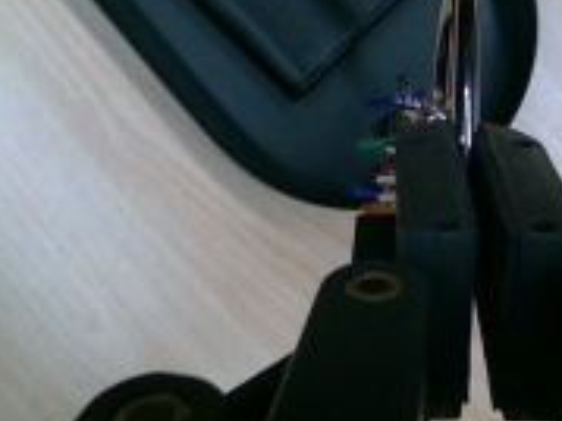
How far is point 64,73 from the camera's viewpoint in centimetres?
31.0

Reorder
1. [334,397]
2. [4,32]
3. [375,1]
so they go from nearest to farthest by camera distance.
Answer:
[334,397] → [375,1] → [4,32]

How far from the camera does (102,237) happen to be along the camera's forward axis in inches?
12.54

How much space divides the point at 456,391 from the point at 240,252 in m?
0.240

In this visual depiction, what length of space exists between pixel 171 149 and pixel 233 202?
0.118 ft

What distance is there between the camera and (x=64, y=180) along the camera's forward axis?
31.6 cm

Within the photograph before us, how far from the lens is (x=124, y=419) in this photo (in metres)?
0.061

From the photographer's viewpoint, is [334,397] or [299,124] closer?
[334,397]

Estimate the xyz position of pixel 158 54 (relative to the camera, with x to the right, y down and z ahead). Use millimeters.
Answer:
(-52, -68, 306)

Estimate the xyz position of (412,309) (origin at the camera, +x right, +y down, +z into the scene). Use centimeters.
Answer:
(1.3, 1.0, 6.8)

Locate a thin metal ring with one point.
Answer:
(463, 48)

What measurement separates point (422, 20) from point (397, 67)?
0.025m

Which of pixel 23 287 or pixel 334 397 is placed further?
pixel 23 287

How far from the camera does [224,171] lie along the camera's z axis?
314 millimetres

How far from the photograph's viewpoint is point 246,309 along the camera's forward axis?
32.2 cm

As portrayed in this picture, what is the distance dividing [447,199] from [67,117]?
0.845 feet

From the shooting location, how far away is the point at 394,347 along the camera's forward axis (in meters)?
0.063

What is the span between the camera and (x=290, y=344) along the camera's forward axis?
0.323 metres
